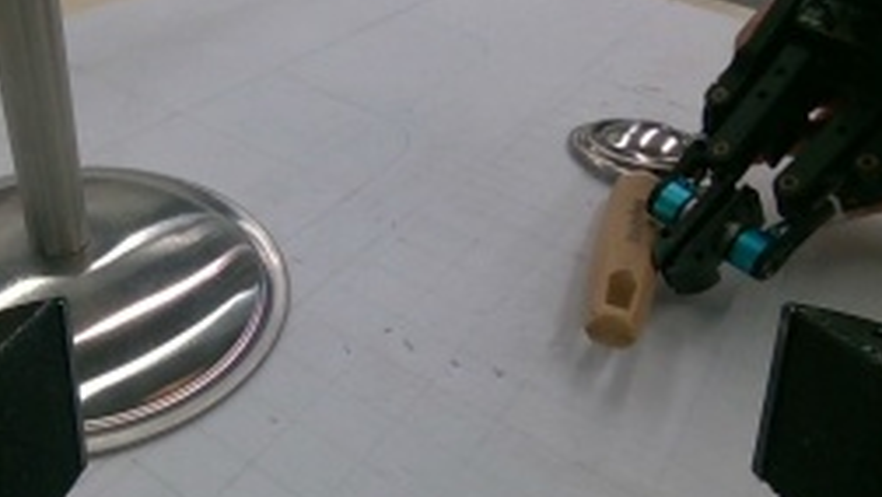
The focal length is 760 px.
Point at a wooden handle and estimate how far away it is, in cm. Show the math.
Pixel: (624, 278)
Opposite edges: (594, 256), (650, 261)
Apparent size = √((650 - 594)² + (261 - 256)²) = 56 px
True size ≈ 1.9 cm
Depth = focal length · true size / apparent size = 760 · 1.9 / 56 = 25.8 cm
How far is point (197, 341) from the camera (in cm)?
23.9
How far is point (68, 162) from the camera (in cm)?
22.8
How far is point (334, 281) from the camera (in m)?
0.277
